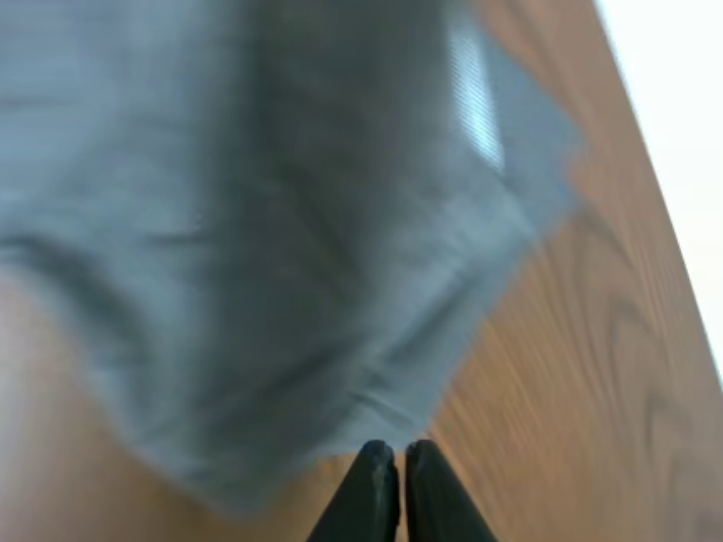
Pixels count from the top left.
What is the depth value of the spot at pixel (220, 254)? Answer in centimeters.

Approximately 26.8 centimeters.

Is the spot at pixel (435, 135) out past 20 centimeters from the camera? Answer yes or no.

Yes.

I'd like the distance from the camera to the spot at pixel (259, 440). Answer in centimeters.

Approximately 29.2 centimeters.

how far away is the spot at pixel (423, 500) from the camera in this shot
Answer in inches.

Approximately 2.7 inches.

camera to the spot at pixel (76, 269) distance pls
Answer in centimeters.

Approximately 23.7 centimeters.

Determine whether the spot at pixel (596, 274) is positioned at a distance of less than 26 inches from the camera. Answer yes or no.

Yes.

